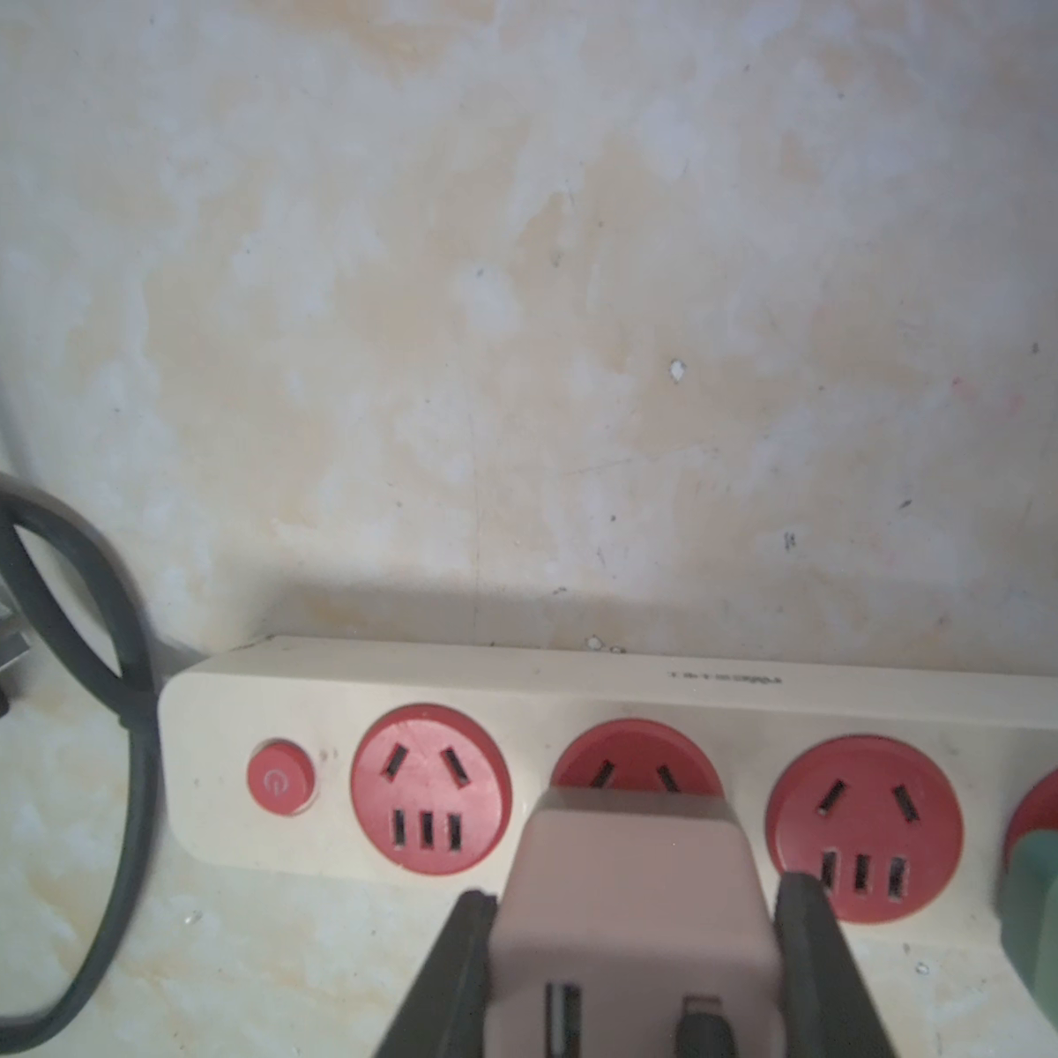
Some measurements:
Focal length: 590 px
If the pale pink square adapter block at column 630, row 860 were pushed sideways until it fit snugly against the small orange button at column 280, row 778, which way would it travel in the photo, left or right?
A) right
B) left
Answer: B
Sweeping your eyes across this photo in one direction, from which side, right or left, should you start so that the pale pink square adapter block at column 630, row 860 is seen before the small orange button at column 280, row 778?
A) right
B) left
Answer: A
